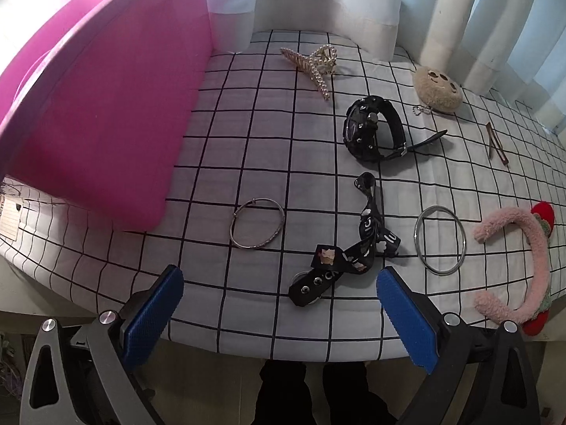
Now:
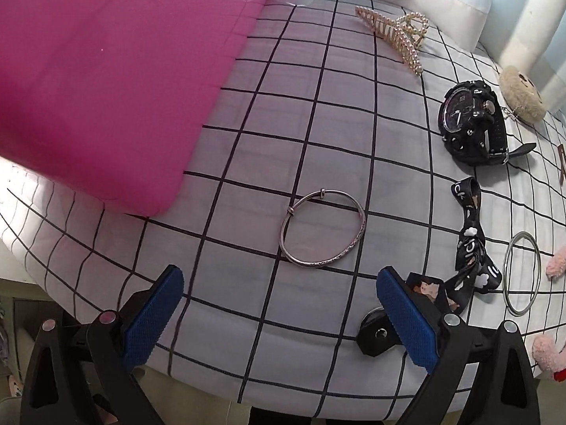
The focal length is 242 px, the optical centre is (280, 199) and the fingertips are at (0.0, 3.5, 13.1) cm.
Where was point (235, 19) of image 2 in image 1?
[186, 76]
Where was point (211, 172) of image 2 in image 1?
[183, 197]
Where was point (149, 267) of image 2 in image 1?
[150, 266]
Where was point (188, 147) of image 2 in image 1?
[166, 181]
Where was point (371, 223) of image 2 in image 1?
[289, 216]
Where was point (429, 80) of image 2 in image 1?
[340, 100]
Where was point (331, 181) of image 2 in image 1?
[260, 192]
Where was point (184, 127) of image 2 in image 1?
[162, 168]
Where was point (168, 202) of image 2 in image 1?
[158, 220]
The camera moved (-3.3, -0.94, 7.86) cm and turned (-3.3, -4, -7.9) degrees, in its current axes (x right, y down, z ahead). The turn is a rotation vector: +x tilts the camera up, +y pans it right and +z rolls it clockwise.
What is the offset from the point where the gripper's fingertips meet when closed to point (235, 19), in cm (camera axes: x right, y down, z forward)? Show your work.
Same point in image 1: (186, 76)
Lens distortion: too large to triangulate
Depth by eye ~ 15.3 cm
Right of the camera ~ -3.6 cm
Down from the camera ~ -14.5 cm
Offset = (right, down, depth) - fingertips = (-3.6, -14.5, 15.3) - (0.0, 3.5, 13.1) = (-3.6, -18.0, 2.2) cm
Is that point where the fingertips would close? no
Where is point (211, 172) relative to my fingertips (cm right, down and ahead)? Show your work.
Same point in image 1: (183, 197)
Lens distortion: small
With the camera's turn undone = (183, 197) rotated by (3.3, 4, 7.9) degrees = (204, 171)
Parallax in x = 204 - 211 = -7 px, too small to triangulate
Depth by eye ~ 15.5 cm
Right of the camera = (x - centre x) * depth / focal length = (211 - 280) * 15.5 / 242 = -4.4 cm
Down from the camera = (y - centre y) * depth / focal length = (172 - 199) * 15.5 / 242 = -1.7 cm
Offset = (right, down, depth) - fingertips = (-4.4, -1.7, 15.5) - (0.0, 3.5, 13.1) = (-4.4, -5.2, 2.4) cm
Is that point where the fingertips would close? no
